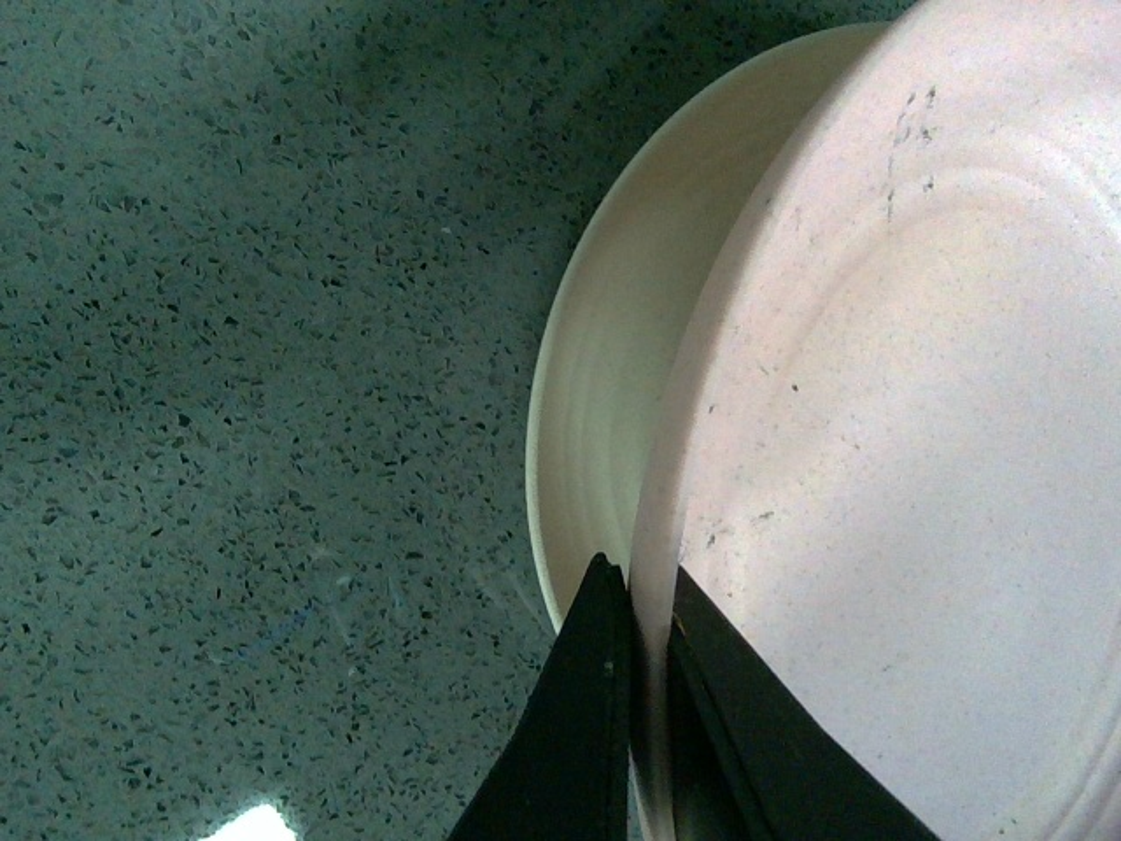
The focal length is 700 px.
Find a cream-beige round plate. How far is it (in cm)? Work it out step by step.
Location: (589, 368)
Edge pixels: (533, 555), (771, 50)
Span in the image = √((771 - 533)² + (555 - 50)²) = 558 px
True span ≈ 13.3 cm
Distance = focal length × true span / span in the image = 700 × 13.3 / 558 = 16.7 cm
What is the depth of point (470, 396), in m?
0.183
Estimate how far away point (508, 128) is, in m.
0.181
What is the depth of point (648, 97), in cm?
19.2
